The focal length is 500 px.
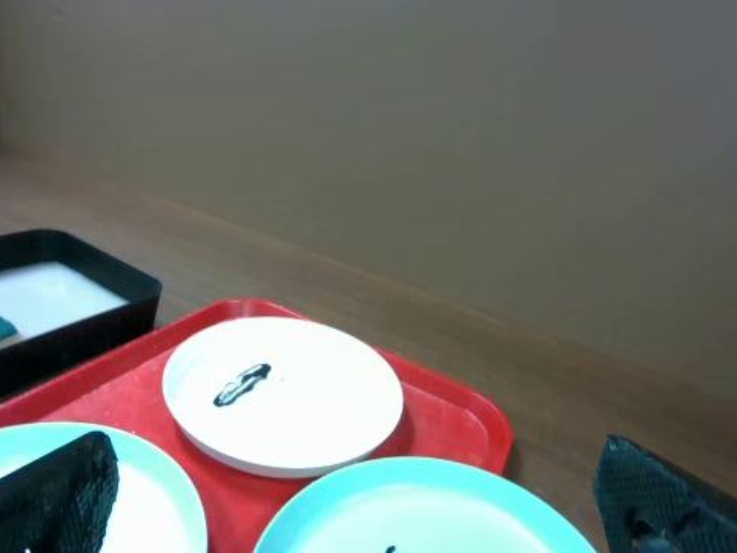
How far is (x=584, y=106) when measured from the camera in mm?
512

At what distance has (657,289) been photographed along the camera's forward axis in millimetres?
538

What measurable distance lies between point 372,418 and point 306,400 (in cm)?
5.6

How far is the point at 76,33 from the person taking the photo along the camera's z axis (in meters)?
0.741

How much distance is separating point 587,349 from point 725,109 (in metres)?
0.279

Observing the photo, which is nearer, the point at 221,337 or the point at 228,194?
the point at 221,337

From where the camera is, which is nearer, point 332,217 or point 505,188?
point 505,188

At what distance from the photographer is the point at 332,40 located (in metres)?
0.591

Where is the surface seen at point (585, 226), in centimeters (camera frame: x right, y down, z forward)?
(23.6, -5.5, 54.7)

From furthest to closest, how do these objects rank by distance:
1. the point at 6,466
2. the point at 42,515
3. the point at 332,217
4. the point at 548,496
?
the point at 332,217 > the point at 548,496 > the point at 6,466 > the point at 42,515

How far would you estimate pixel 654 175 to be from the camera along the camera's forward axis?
507 millimetres

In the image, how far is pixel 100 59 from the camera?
738mm

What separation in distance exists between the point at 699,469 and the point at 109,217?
2.324 feet

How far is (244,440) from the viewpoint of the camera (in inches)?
13.60

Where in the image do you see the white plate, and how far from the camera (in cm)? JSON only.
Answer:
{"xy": [281, 398], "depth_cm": 39.5}

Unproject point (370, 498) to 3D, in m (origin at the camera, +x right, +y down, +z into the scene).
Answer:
(0.001, 0.141, 0.317)

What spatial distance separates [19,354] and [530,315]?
0.510 meters

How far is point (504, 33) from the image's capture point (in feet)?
1.698

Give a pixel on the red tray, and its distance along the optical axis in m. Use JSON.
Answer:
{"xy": [461, 423], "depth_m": 0.417}
